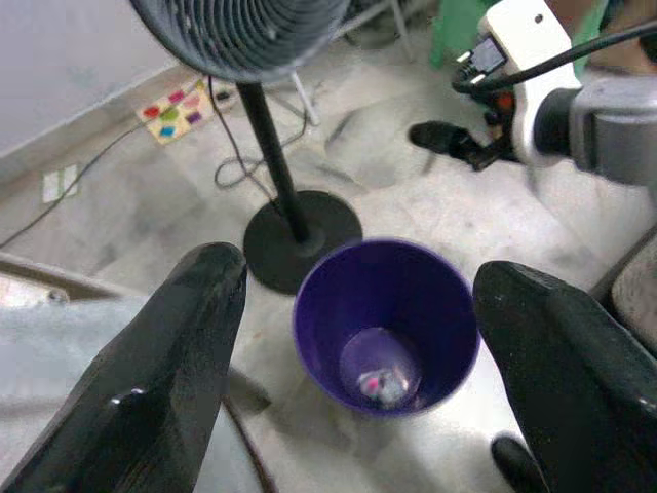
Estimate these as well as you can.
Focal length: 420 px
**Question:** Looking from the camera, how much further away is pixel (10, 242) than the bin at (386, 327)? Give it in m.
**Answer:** Roughly 0.188 meters.

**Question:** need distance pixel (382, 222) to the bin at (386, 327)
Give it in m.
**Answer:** 0.268 meters

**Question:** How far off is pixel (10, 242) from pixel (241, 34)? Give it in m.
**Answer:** Roughly 0.978 meters.

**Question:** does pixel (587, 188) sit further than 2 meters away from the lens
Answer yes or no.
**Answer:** no

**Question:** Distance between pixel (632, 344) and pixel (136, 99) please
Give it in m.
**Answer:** Roughly 1.414 meters.

